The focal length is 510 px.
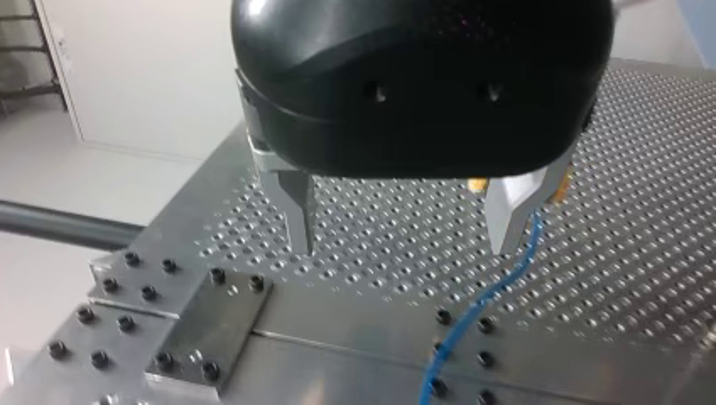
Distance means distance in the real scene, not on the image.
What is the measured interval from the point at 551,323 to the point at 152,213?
1.434m

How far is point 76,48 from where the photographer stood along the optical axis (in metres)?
1.599

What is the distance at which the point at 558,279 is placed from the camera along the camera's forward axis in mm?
418

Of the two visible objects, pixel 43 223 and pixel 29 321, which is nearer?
pixel 43 223

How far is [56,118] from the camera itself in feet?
6.588

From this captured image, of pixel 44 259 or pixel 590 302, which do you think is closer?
pixel 590 302

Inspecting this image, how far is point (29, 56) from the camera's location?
1.927m

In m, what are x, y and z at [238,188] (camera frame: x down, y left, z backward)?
(-0.029, 0.120, -0.492)

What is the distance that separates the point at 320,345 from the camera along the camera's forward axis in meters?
0.349

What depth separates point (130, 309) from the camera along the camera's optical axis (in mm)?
364

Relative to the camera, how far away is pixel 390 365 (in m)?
0.338

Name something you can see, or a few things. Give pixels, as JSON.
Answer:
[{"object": "blue cable", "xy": [461, 326]}]

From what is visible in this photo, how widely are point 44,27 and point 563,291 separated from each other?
5.788 feet

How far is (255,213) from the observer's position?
0.463 meters

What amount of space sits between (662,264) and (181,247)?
0.405 metres

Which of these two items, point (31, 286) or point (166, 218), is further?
point (31, 286)

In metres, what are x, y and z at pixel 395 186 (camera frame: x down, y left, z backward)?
(-0.032, -0.032, -0.512)

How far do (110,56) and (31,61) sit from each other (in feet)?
1.940
